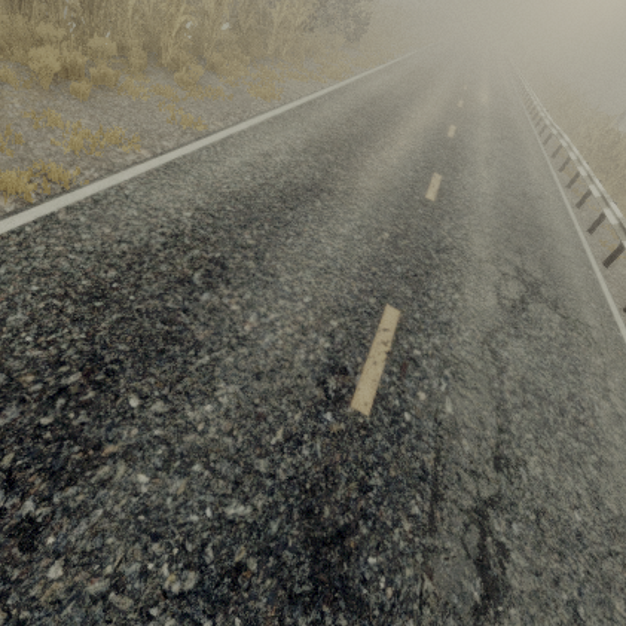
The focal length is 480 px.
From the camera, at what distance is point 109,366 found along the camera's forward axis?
3.45 metres

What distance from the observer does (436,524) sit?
3557 mm

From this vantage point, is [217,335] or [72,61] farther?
[72,61]

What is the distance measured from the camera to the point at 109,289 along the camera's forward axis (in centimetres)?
406

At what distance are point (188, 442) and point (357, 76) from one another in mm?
15985

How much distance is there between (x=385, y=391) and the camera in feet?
14.4

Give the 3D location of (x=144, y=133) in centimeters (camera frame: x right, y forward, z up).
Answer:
(-261, 711, 280)

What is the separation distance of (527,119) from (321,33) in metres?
11.0

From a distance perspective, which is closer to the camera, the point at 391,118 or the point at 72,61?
the point at 72,61

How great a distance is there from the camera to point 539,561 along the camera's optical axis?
3.70 meters

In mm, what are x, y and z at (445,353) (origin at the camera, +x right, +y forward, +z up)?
(1412, 5238, -415)

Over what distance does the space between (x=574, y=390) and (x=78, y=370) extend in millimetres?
5348

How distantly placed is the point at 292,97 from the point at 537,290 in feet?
24.9

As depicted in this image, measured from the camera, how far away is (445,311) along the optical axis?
233 inches

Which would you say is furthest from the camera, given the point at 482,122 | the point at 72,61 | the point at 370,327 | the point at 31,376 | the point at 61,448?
the point at 482,122

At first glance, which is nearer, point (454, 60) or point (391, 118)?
point (391, 118)

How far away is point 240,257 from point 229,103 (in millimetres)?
5937

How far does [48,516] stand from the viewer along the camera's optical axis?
258 centimetres

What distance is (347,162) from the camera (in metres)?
8.73

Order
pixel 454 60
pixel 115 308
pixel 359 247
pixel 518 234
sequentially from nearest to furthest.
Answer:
pixel 115 308 < pixel 359 247 < pixel 518 234 < pixel 454 60

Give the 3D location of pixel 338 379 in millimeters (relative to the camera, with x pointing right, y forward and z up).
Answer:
(213, 4258, -578)

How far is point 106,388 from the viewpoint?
330 centimetres

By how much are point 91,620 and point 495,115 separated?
22361 mm
